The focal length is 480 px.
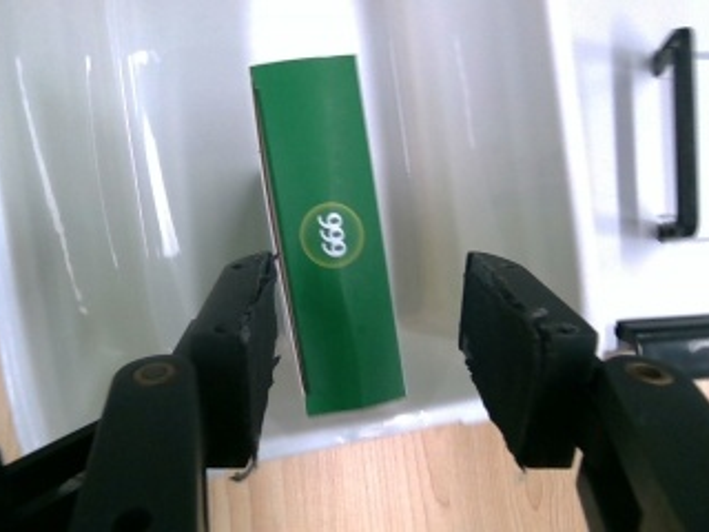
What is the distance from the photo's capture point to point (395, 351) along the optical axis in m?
0.127

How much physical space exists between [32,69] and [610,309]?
1.083 feet

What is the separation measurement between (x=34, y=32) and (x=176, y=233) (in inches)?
4.75

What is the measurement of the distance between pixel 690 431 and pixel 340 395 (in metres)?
0.080

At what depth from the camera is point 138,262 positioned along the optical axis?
0.808 feet

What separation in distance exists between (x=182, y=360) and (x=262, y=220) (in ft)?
0.642

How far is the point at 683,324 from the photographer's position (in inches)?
10.91

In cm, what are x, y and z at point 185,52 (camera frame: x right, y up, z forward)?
(-8.9, 11.2, 24.8)

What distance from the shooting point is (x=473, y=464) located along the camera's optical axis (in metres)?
0.289

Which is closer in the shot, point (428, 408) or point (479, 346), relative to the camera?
point (479, 346)

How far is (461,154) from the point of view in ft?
0.893

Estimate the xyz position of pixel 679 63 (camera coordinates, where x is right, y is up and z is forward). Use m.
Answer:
(0.159, 0.100, 0.243)

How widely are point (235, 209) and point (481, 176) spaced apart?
0.137m

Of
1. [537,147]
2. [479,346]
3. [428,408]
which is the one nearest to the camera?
[479,346]

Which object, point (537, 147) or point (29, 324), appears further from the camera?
point (537, 147)

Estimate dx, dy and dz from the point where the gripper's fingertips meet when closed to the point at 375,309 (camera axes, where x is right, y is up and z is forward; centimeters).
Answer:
(0.2, -0.5, 1.2)

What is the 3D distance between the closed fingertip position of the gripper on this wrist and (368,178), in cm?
3.1

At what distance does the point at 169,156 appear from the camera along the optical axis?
248 millimetres

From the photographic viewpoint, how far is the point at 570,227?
16.0 cm

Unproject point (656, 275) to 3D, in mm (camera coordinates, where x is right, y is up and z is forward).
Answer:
(171, -6, 280)

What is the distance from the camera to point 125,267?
9.63 inches

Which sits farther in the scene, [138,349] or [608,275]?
[608,275]

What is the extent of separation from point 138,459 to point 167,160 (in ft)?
0.735

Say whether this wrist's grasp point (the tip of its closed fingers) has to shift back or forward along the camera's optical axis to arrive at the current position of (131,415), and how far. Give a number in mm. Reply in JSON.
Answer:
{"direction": "back", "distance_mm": 55}

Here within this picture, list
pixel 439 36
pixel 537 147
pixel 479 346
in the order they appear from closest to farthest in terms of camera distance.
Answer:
pixel 479 346
pixel 537 147
pixel 439 36

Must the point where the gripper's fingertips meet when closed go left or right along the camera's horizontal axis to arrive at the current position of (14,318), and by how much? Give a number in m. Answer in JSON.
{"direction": "left", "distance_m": 0.094}

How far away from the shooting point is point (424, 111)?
0.885ft
